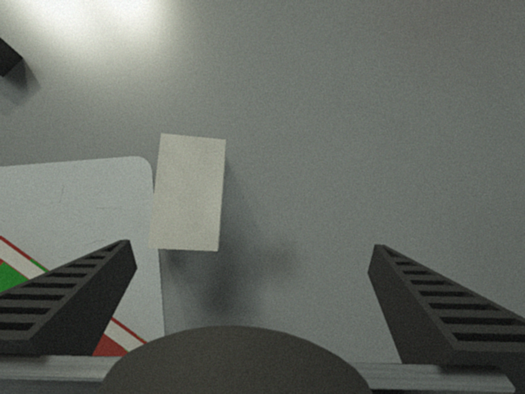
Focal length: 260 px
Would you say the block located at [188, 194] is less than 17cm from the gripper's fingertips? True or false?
True.

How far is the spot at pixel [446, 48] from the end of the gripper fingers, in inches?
Roughly 11.5in.

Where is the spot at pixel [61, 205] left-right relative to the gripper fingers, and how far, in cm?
Roughly 14.0cm to the left.

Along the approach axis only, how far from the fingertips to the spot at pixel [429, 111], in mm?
Roughly 166mm ahead of the tips.

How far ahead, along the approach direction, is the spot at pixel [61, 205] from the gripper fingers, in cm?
Looks like 7.0cm.

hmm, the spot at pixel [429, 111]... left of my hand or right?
The answer is right.

